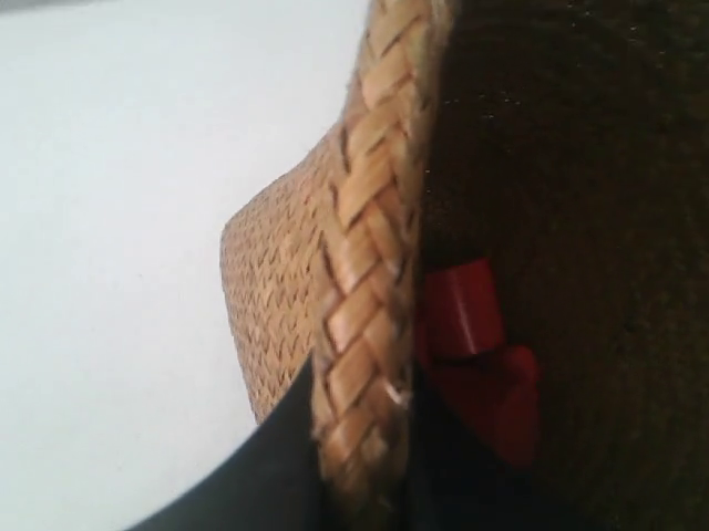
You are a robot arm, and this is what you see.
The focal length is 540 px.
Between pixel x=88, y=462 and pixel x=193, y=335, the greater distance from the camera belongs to pixel x=193, y=335.
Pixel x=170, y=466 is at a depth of 32.9 cm.
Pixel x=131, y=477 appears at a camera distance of 32.3 cm.
